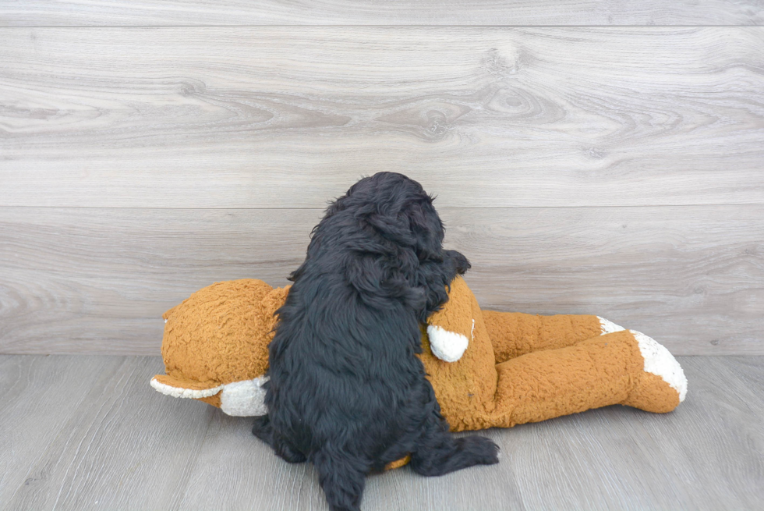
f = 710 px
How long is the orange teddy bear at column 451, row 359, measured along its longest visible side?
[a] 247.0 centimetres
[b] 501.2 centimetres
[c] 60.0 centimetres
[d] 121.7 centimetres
[c]
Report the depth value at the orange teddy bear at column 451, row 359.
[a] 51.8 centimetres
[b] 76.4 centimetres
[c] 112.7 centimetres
[b]
